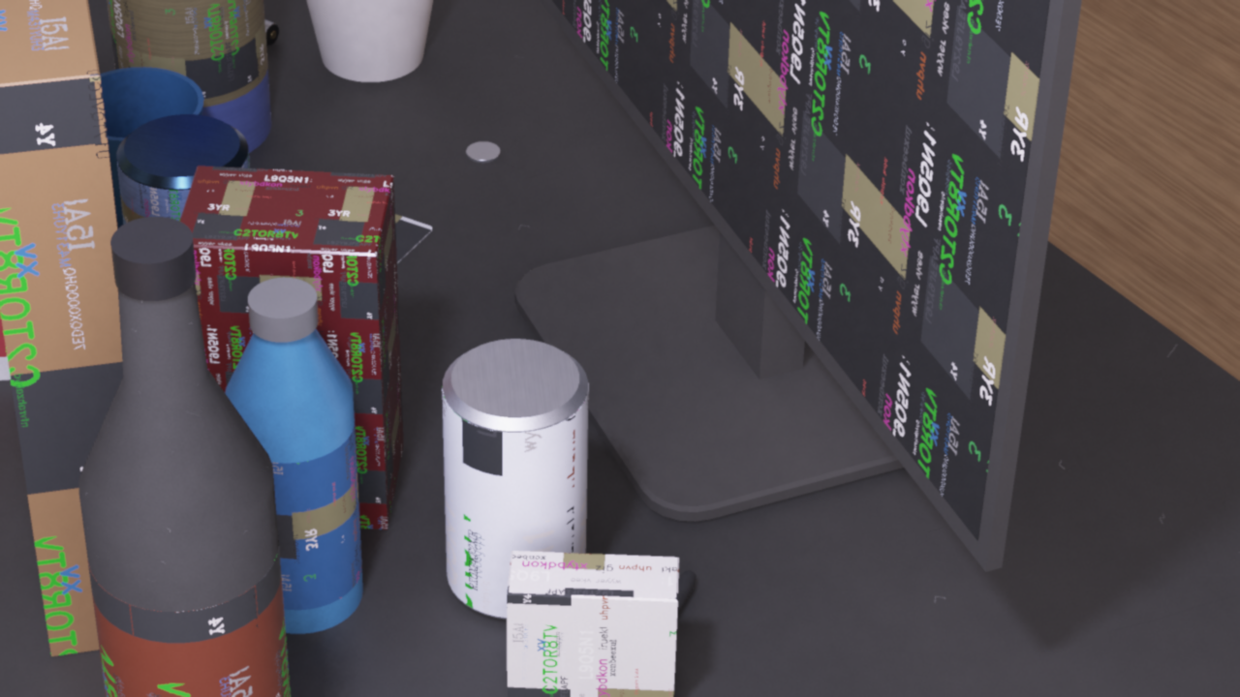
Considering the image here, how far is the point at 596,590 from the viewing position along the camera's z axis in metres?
1.201

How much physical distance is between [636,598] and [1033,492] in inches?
10.38

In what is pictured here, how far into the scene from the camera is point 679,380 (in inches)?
55.78

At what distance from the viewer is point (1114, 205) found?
2.829 meters

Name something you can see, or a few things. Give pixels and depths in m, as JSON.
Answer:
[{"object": "bottle", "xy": [178, 500], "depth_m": 1.043}, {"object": "can", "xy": [511, 463], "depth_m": 1.223}]

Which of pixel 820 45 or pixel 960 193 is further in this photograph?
pixel 820 45

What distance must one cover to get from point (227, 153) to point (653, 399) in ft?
0.819

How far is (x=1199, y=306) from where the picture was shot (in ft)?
8.835

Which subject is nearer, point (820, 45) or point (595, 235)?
point (820, 45)

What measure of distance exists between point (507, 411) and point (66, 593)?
21.8 cm

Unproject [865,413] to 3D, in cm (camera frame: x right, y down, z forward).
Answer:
(11.5, 3.1, 127.8)

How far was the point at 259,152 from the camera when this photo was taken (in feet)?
5.236

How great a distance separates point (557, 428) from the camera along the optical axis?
1218 millimetres

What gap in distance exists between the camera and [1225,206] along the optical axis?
283.2 cm

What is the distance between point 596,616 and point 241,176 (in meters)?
0.270

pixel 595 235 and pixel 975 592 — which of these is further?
pixel 595 235

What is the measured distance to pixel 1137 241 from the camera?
2.779m

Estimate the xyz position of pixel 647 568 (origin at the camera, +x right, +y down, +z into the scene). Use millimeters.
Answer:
(12, 98, 1214)
